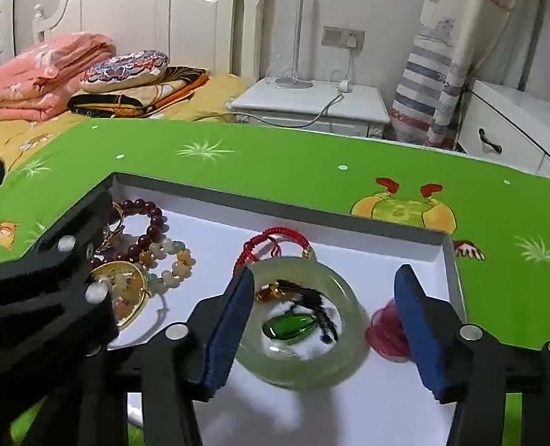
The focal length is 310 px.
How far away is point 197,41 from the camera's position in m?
1.179

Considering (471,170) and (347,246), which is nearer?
(347,246)

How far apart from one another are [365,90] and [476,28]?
627mm

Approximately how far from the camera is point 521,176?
32.4cm

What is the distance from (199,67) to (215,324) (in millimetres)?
1422

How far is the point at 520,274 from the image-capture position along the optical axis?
0.643 ft

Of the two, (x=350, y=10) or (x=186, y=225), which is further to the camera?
(x=350, y=10)

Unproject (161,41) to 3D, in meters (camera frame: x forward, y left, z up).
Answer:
(1.204, 0.574, 0.827)

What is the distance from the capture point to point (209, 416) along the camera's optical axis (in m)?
0.134

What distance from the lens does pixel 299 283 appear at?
0.183m

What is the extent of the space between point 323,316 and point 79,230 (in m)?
0.136

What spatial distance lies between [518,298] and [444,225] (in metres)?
0.097

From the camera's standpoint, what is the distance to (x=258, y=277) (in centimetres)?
18.0

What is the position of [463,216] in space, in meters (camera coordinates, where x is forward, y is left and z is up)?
(0.258, -0.181, 0.004)

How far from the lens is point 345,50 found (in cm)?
110.9

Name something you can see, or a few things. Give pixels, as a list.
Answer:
- pale jade bangle (302,322)
- red cord (275,249)

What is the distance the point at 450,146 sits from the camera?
2.524 feet

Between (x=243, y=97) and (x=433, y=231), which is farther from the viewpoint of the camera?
(x=243, y=97)
